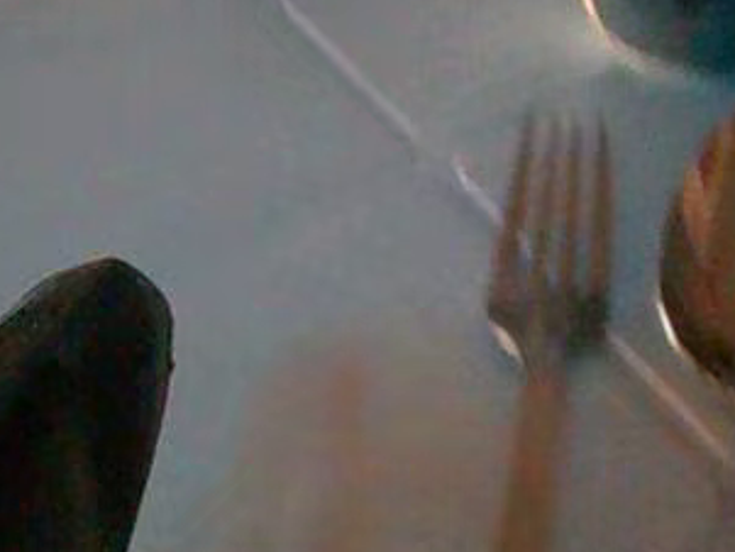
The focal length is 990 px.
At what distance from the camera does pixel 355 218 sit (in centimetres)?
19.8

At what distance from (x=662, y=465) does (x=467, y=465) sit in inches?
1.09

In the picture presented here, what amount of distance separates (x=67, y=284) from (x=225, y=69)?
6.80 inches

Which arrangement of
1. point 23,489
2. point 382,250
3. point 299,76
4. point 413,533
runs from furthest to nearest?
point 299,76 → point 382,250 → point 413,533 → point 23,489

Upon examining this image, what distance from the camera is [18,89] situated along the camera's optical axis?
257 mm

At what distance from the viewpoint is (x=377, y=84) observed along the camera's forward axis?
24.4 cm

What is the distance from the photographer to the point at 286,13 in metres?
0.282

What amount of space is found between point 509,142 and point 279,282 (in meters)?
0.065

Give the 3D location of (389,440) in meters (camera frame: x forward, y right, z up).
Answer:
(0.149, 0.003, -0.025)

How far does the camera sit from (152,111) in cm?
24.3

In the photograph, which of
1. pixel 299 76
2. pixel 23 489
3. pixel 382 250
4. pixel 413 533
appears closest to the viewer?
pixel 23 489

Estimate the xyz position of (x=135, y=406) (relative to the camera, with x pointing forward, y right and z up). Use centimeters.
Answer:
(9.1, -2.1, -1.2)

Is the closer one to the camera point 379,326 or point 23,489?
point 23,489

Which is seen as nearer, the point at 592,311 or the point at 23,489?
the point at 23,489

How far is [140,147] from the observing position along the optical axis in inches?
8.99

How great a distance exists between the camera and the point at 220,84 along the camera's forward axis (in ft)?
0.825

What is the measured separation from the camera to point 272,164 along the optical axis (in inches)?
8.58

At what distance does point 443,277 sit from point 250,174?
0.191 ft

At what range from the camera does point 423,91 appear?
0.783 feet

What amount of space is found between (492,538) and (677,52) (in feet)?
0.390

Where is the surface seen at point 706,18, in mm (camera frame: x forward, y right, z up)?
(197, 69, 53)

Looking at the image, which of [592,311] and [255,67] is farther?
[255,67]
